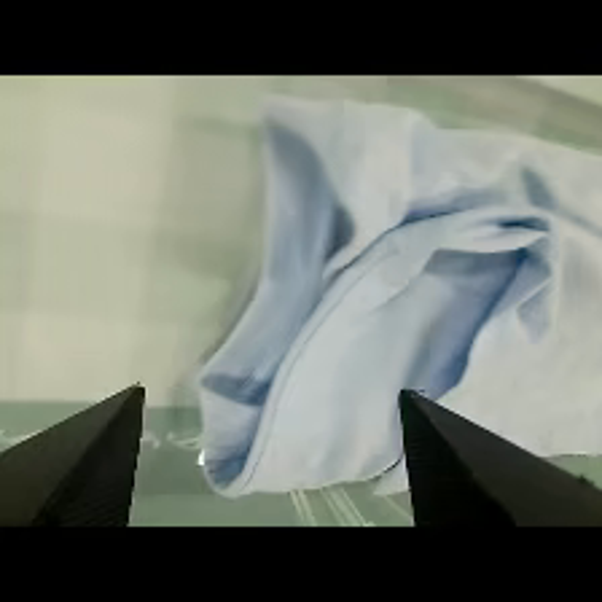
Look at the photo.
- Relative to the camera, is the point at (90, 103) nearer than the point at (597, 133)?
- yep
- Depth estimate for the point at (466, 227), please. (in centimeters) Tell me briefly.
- The range from the camera to the point at (466, 227) is 28.7 centimetres.
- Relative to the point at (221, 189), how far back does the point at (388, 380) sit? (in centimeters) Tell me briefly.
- The extra depth of the point at (388, 380) over the point at (221, 189) is 8.5 centimetres.
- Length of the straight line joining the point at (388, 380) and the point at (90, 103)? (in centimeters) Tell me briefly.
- The real-world distance between the point at (388, 380) and the point at (90, 103) is approximately 19.0 centimetres.
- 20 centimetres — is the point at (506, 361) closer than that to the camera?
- nope
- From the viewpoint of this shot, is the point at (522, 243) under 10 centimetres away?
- nope
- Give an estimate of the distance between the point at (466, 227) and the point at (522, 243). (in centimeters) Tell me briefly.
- From the point at (466, 227) to the point at (522, 243) it is 3.7 centimetres.
